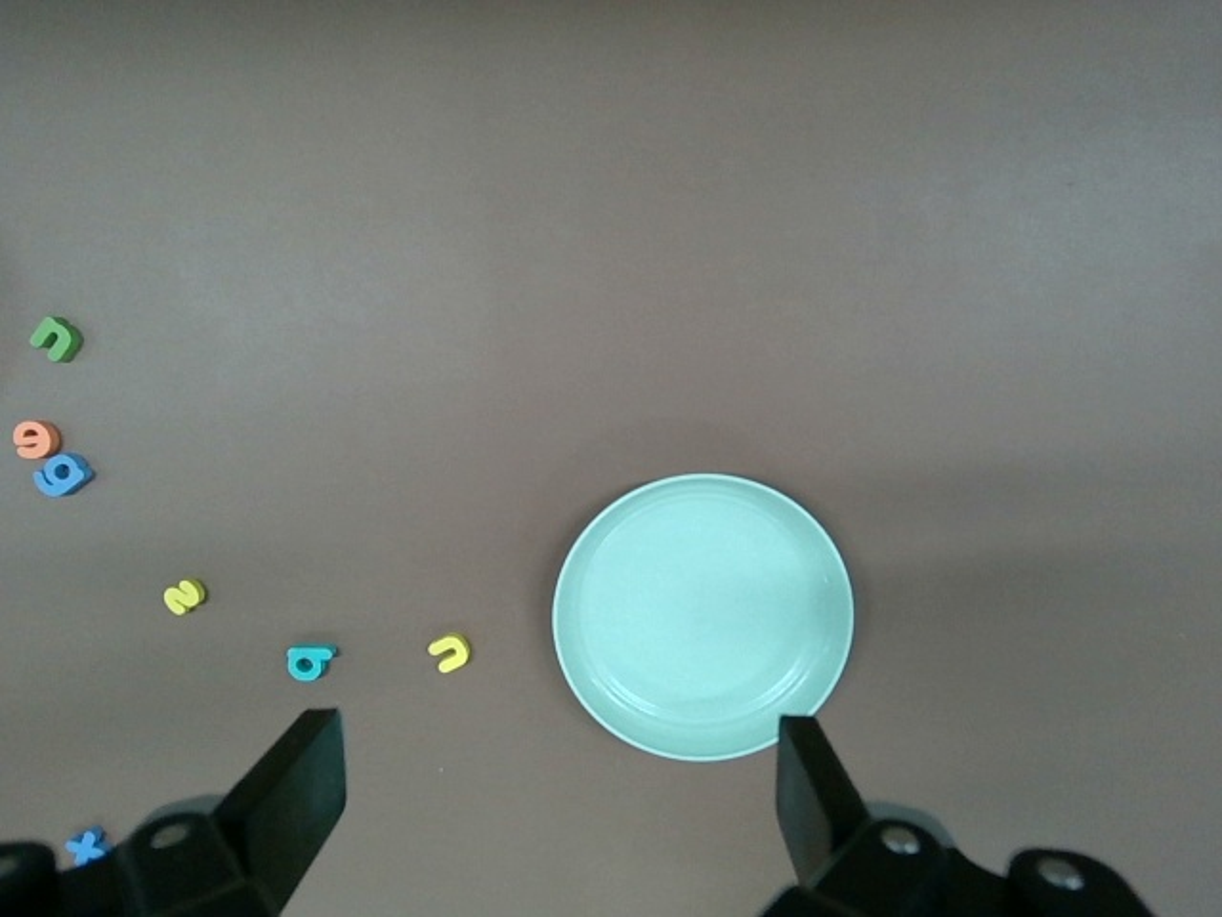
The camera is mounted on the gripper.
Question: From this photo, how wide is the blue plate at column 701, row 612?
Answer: Around 7.7in.

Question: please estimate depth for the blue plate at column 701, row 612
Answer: Around 20.0in.

